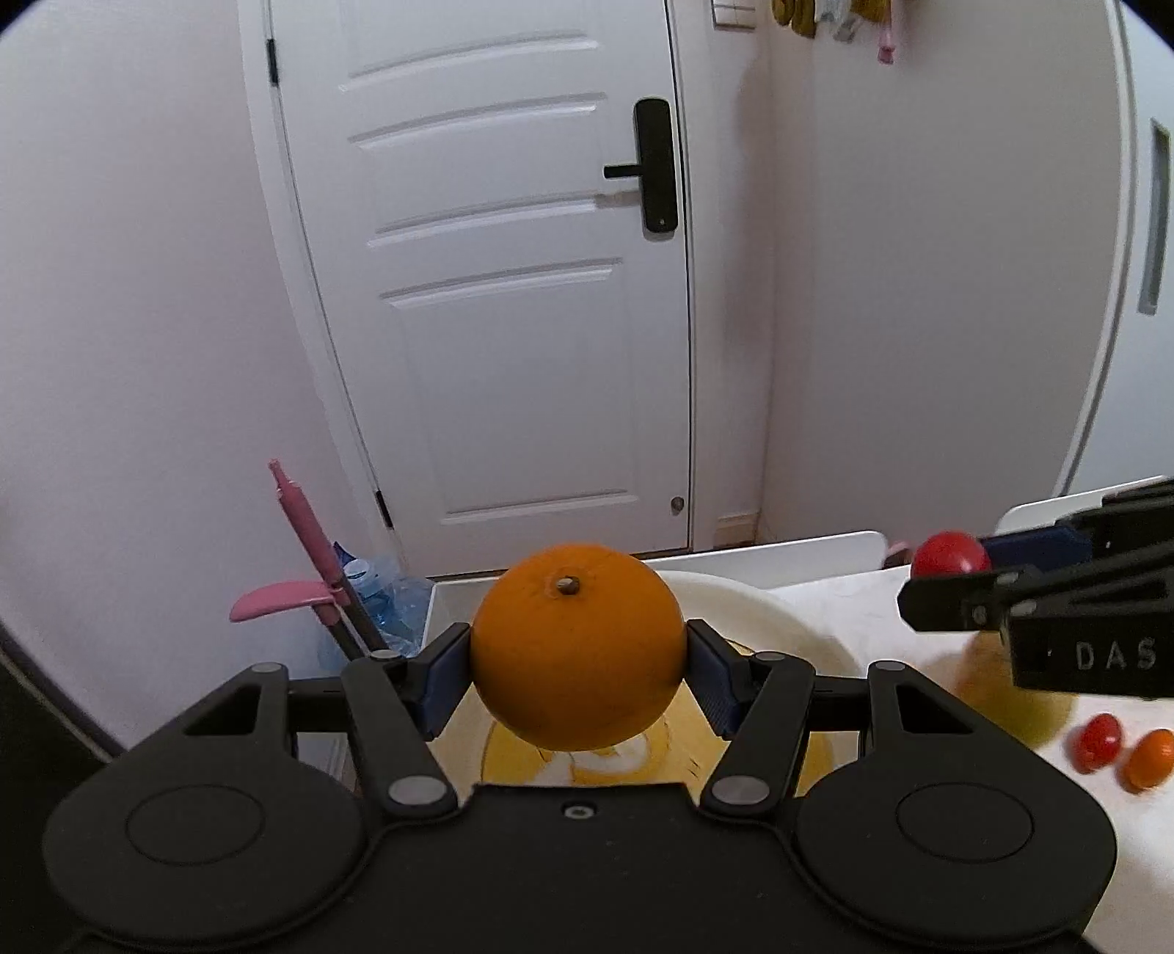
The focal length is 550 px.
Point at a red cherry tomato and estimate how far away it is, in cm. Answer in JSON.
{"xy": [952, 551], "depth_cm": 14.9}
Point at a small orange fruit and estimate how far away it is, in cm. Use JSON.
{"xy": [577, 650], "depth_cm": 12.3}
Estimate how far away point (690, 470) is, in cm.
130.3
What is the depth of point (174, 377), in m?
0.604
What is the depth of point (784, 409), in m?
1.127
